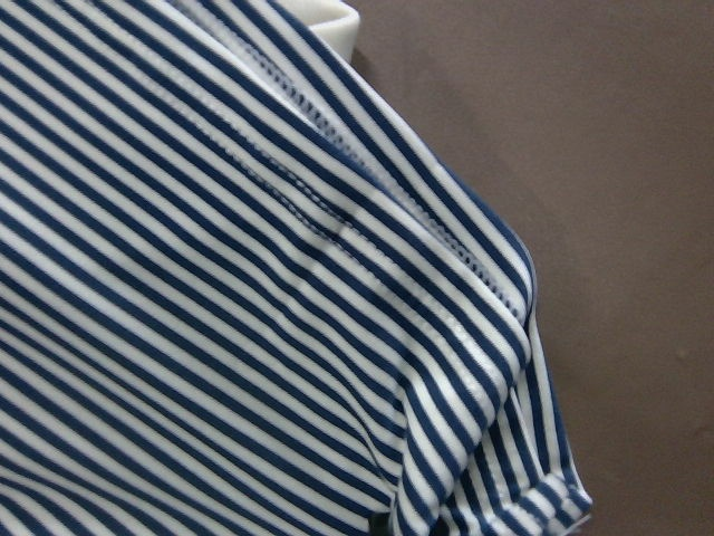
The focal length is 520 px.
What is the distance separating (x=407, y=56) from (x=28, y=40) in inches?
4.12

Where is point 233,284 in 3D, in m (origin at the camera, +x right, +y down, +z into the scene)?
(-0.035, 0.005, 0.143)

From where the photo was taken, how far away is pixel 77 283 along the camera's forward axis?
0.137m

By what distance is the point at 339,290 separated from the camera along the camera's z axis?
14.0 cm

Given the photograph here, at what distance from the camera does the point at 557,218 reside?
153 mm

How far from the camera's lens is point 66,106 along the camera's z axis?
5.49 inches

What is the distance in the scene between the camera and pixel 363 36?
0.151 m

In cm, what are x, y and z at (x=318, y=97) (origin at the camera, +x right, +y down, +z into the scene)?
(-1.1, -4.6, 14.0)

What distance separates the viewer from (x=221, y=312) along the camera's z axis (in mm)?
143

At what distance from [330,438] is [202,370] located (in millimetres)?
40

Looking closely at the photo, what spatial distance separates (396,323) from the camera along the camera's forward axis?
13.9cm

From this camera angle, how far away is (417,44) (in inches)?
5.99

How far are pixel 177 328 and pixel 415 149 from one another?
81 millimetres

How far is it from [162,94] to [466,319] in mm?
102

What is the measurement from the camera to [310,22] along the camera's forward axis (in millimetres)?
142

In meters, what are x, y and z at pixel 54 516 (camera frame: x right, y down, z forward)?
(-0.084, 0.069, 0.142)

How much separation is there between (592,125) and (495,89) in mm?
31
